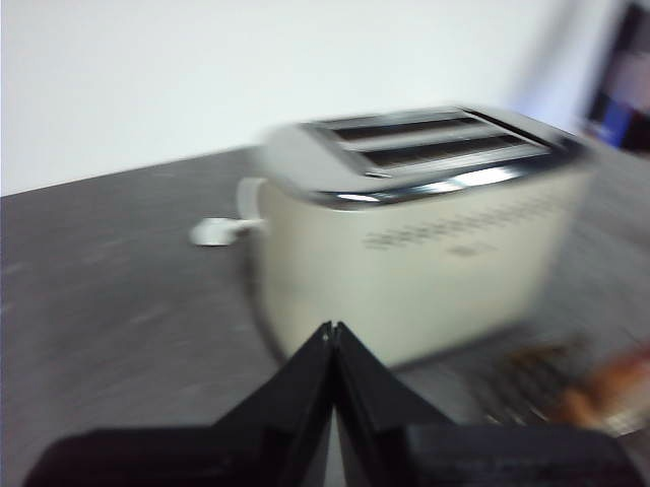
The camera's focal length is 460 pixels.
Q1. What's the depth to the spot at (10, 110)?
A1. Approximately 0.598 m.

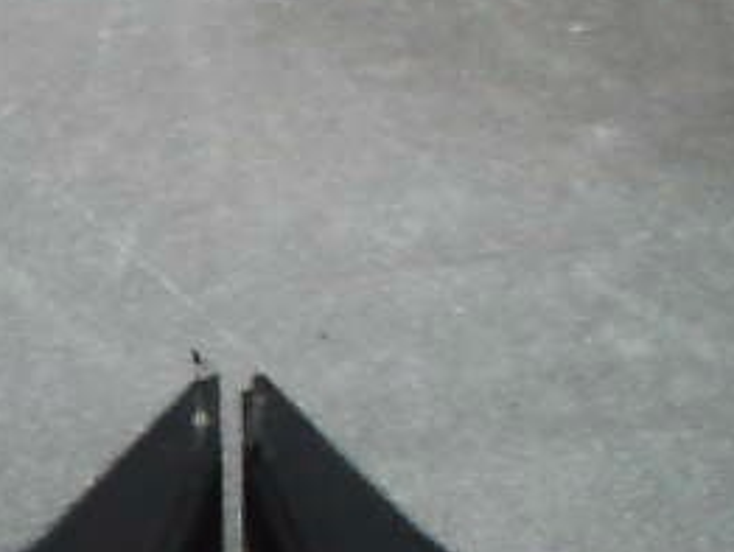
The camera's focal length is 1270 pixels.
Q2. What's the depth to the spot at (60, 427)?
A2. Approximately 0.259 m.

